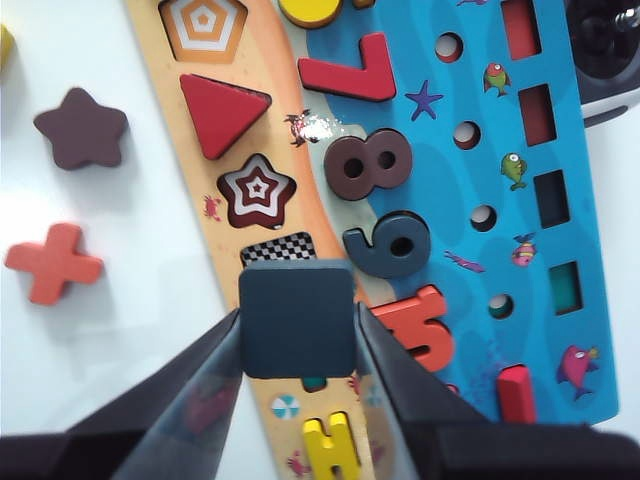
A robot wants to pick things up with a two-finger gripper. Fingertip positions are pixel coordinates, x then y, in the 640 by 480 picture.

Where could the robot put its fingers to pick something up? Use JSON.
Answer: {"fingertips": [[283, 179], [449, 147]]}

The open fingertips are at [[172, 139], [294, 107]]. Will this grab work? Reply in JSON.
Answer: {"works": true}

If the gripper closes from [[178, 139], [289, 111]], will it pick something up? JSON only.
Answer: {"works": true}

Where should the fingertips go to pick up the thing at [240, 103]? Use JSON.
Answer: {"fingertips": [[190, 176], [257, 62]]}

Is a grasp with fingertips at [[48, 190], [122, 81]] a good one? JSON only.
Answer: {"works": true}

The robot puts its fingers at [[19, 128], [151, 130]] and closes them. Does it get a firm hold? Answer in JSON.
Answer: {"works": true}

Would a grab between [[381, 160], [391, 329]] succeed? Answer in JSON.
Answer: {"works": false, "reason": "blocked"}

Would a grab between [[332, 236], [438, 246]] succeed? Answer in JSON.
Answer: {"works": false, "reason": "slips"}

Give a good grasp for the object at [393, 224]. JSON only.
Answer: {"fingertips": [[302, 266], [470, 228]]}

